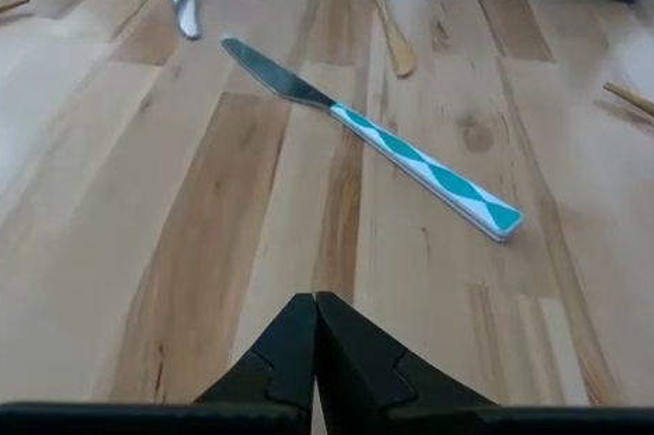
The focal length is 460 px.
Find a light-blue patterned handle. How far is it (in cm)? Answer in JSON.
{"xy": [475, 202], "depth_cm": 21.5}
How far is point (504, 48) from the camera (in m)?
0.33
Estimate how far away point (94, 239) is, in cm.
20.1
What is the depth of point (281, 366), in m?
0.07
